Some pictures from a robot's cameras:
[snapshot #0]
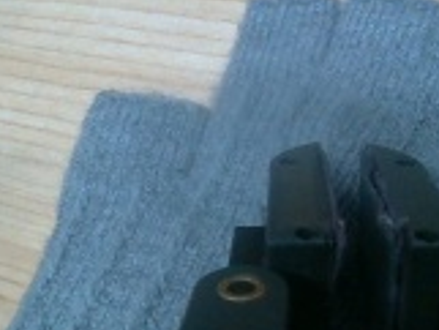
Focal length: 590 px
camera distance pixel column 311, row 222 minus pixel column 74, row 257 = -47 mm.
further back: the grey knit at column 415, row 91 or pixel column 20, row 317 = Pixel column 20, row 317.
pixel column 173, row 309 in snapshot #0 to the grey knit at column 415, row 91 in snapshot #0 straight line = 56 mm.
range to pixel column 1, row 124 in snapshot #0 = 169 mm.
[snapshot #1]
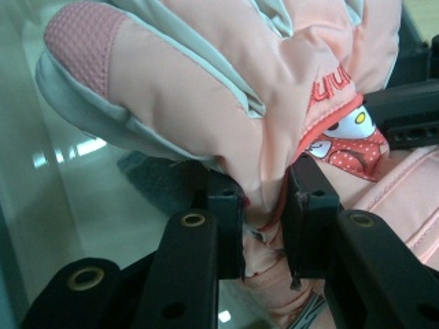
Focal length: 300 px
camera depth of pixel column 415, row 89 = 102 mm.
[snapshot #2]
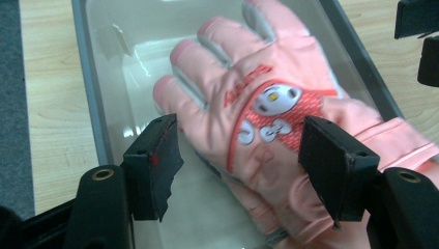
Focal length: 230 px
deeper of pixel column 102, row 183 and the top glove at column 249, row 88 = The top glove at column 249, row 88.
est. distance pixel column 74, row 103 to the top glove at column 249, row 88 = 180 mm.
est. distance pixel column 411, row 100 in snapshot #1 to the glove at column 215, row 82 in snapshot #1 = 70 mm.
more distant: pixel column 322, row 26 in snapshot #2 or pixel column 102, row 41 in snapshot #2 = Pixel column 322, row 26 in snapshot #2.
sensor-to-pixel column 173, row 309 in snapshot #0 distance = 99 mm.
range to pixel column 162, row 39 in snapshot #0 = 164 mm.
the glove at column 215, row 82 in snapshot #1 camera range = 75 mm.
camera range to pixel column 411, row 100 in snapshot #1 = 99 mm.
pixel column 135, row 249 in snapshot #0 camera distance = 107 mm.
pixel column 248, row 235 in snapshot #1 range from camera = 95 mm.
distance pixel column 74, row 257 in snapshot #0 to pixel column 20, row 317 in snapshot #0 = 21 mm.
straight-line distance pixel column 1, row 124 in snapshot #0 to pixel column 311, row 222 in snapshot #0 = 118 mm.
